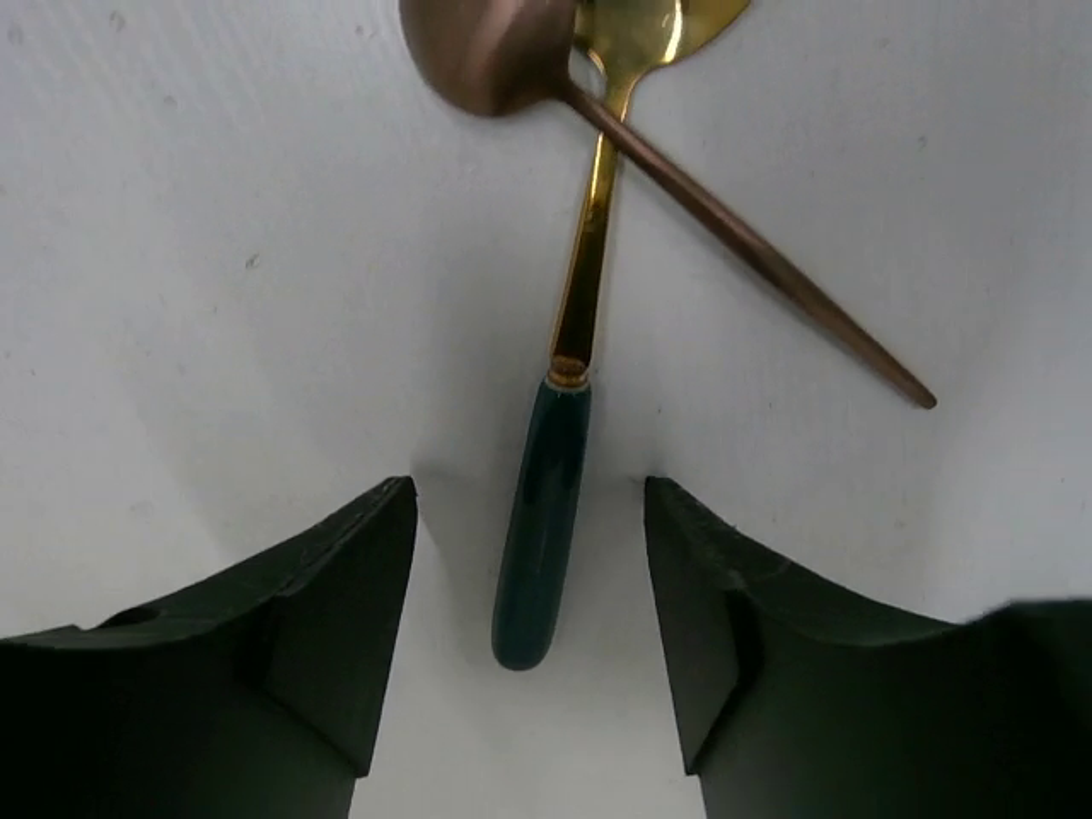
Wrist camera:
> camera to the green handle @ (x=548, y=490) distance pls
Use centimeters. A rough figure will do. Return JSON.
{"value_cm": 14}
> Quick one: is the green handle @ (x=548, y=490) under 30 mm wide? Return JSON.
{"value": true}
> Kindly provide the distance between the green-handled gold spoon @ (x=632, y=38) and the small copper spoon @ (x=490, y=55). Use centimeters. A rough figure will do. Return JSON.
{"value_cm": 2}
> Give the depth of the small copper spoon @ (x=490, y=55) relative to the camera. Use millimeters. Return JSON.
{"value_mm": 105}
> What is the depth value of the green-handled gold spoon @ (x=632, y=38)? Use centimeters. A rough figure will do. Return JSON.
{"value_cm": 10}
